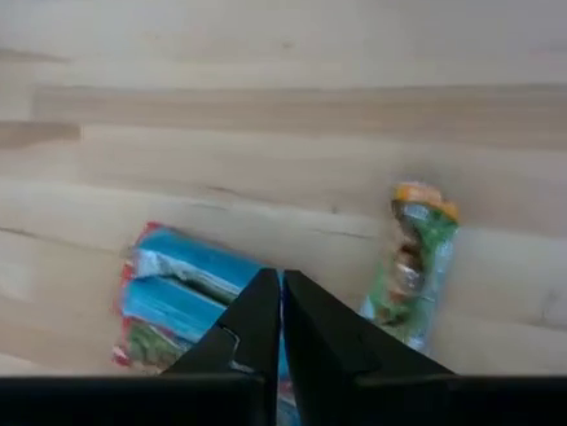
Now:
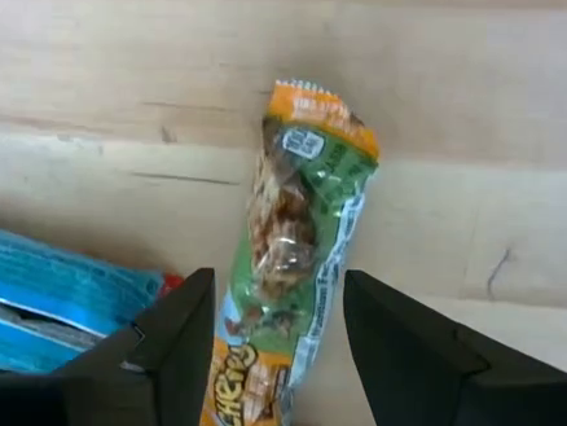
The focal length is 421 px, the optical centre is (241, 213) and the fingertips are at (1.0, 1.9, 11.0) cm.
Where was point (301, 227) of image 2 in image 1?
[414, 260]
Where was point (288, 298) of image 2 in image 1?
[404, 306]
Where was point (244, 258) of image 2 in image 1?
[379, 277]
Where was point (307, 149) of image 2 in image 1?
[418, 214]
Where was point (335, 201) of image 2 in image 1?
[435, 245]
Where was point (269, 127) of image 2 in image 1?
[397, 203]
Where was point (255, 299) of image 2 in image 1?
[385, 305]
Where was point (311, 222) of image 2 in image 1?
[420, 257]
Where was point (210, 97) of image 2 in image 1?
[360, 189]
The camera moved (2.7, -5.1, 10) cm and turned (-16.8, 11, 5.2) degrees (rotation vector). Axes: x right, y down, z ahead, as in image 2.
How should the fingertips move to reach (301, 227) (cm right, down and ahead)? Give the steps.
In image 1: (414, 260)
Lens distortion: small
Without the rotation = (414, 260) rotated by (16.8, -11, -5.2) degrees = (325, 124)
Disparity in y = 124 - 227 = -103 px
Pixels from centre = 124 - 213 = -89 px
Depth = (focal length * move down - pixels from centre * move ahead) / disparity = (421 * (-5.1) - (-89) * 10) / (-103) = (-2147.1 - (-890)) / (-103) = -1257.1 / (-103) = 12.2 cm
Right of the camera = (x - centre x) * depth / focal length = (301 - 241) * 12.2 / 421 = 1.7 cm
Down from the camera = (y - centre y) * depth / focal length = (227 - 213) * 12.2 / 421 = 0.4 cm
Offset = (right, down, depth) - fingertips = (1.7, 0.4, 12.2) - (1.0, 1.9, 11.0) = (0.7, -1.5, 1.2) cm
Is that point where the fingertips would close? no
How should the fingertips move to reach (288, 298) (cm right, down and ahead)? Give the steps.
In image 1: (404, 306)
Lens distortion: small
Without the rotation = (404, 306) rotated by (16.8, -11, -5.2) degrees = (316, 169)
Disparity in y = 169 - 298 = -129 px
Pixels from centre = 169 - 213 = -44 px
Depth = (focal length * move down - pixels from centre * move ahead) / disparity = (421 * (-5.1) - (-44) * 10) / (-129) = (-2147.1 - (-440)) / (-129) = -1707.1 / (-129) = 13.2 cm
Right of the camera = (x - centre x) * depth / focal length = (288 - 241) * 13.2 / 421 = 1.5 cm
Down from the camera = (y - centre y) * depth / focal length = (298 - 213) * 13.2 / 421 = 2.7 cm
Offset = (right, down, depth) - fingertips = (1.5, 2.7, 13.2) - (1.0, 1.9, 11.0) = (0.5, 0.8, 2.2) cm
Is that point where the fingertips would close? no
